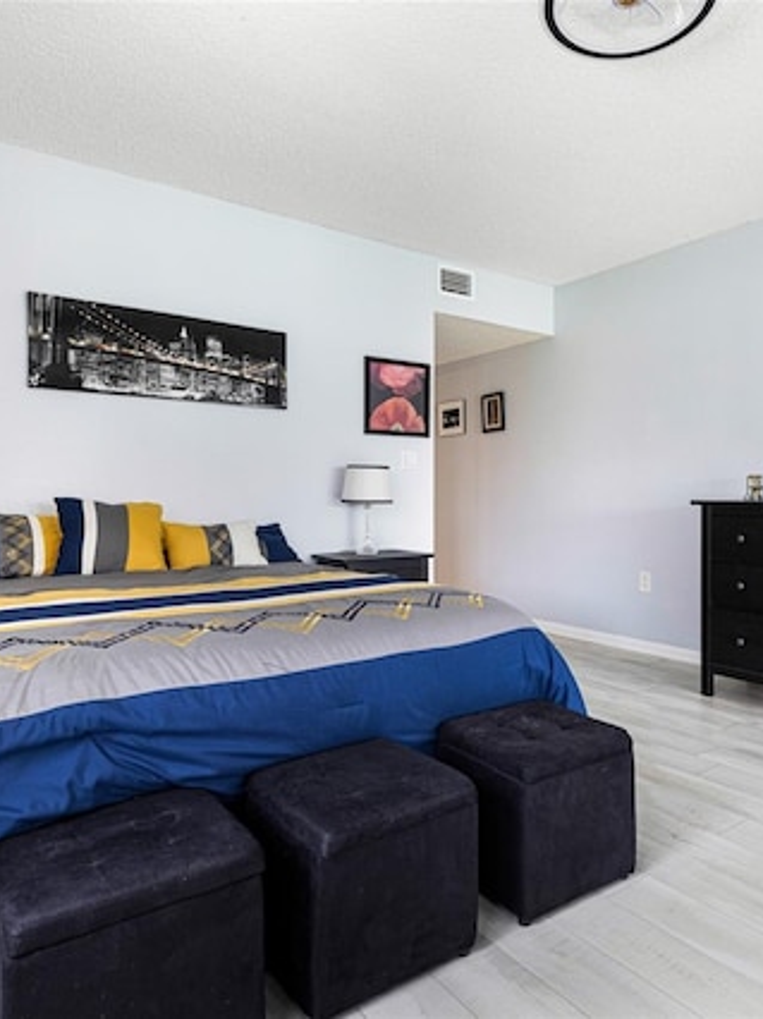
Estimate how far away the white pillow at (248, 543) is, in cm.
348.2
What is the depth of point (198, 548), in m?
3.33
